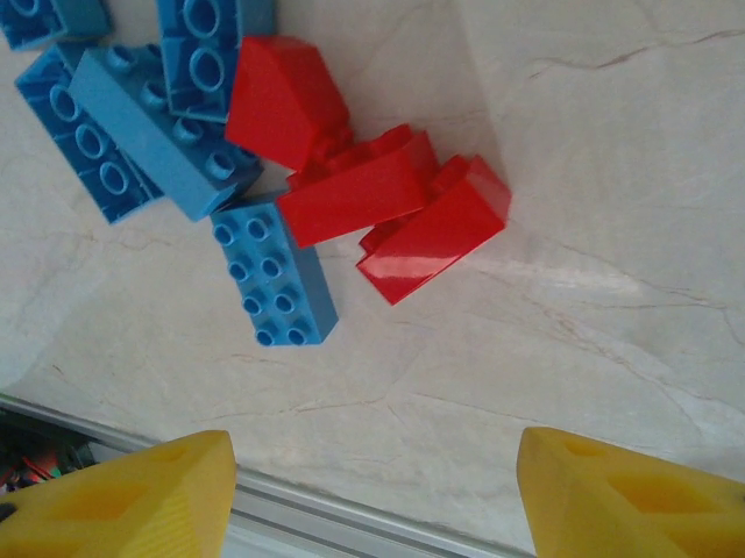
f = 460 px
> Is the gripper located right or left of the blue lego seen at [283, 287] in the camera view?
right
> To reach the blue brick seen at [114, 183], does the red lego seen at [412, 249] need to go left or right, judging by the image?
left
> Measured from the blue lego seen at [283, 287], is the blue brick seen at [114, 183] up or down in the camera frame?
up
